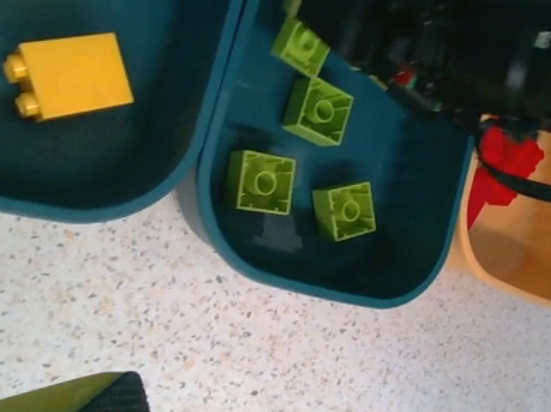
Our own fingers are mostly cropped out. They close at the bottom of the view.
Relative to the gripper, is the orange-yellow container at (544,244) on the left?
No
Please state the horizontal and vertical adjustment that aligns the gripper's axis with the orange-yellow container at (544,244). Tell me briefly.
Shift 0.149 m right and 0.173 m down.
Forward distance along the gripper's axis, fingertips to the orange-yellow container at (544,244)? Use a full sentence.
The approach depth from the fingertips to the orange-yellow container at (544,244) is about 0.335 m.
